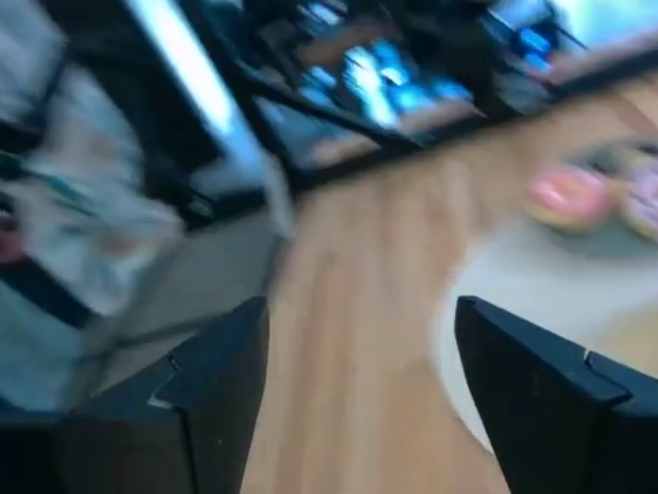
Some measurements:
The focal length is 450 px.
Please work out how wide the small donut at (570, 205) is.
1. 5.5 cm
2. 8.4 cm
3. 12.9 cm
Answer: 2. 8.4 cm
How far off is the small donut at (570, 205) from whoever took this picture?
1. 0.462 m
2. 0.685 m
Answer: 1. 0.462 m
